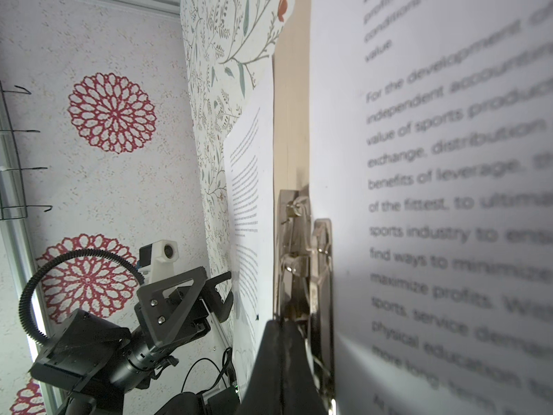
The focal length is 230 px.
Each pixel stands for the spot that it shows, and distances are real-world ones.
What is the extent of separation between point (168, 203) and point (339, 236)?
0.628 metres

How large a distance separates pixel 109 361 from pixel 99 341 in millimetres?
35

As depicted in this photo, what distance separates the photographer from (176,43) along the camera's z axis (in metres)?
0.596

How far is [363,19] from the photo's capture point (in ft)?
0.239

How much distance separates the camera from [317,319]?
0.343ft

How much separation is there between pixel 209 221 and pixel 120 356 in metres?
0.277

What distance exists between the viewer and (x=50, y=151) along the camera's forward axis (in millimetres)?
511

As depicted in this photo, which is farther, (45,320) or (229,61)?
(45,320)

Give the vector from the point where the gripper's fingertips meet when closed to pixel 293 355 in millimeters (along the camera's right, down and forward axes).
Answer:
(4, -5, -23)

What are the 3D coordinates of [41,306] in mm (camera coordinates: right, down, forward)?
(-514, 203, 527)

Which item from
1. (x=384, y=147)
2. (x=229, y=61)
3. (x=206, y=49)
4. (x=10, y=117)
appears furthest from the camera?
(x=10, y=117)

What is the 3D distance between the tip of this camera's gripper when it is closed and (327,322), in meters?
0.023

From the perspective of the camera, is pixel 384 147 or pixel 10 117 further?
pixel 10 117

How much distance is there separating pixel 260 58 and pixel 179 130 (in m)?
0.477

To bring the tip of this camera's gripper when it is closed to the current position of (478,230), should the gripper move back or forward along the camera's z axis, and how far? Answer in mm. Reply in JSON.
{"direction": "back", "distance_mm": 47}

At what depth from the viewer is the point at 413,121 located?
57 mm

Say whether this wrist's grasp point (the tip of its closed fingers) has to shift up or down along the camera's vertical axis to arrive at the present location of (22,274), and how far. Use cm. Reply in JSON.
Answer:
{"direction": "down", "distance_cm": 8.2}

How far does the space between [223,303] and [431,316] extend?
343mm

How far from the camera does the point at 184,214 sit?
2.151ft

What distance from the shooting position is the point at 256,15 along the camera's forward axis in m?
0.214

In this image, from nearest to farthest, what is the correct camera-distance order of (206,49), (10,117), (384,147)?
(384,147) → (206,49) → (10,117)

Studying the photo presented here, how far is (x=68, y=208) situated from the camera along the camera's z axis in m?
0.538

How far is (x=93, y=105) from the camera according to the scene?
0.536m

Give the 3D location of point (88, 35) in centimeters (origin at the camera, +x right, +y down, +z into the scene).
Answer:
(-41.7, -35.8, 51.6)

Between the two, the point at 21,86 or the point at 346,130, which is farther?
the point at 21,86

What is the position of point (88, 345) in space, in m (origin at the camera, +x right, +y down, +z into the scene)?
(-0.223, 0.154, 0.287)

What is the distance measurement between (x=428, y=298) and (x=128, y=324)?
0.754 meters
